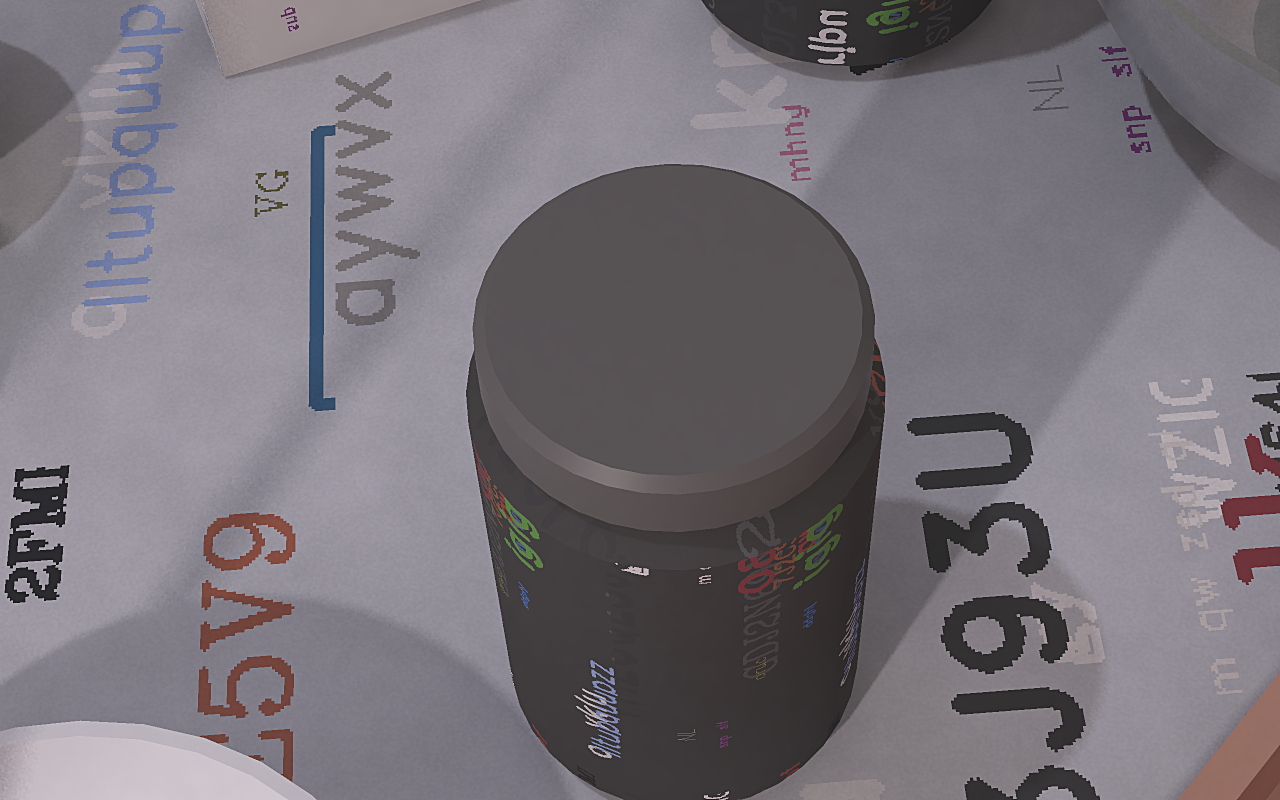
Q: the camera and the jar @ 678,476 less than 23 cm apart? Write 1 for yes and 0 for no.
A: 0
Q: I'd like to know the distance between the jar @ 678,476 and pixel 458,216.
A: Looks like 18.8 cm.
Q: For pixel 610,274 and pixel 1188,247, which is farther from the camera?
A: I'd go with pixel 1188,247.
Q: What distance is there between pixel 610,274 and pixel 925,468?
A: roughly 13.6 cm
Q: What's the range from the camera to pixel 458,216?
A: It's about 51.1 cm away.
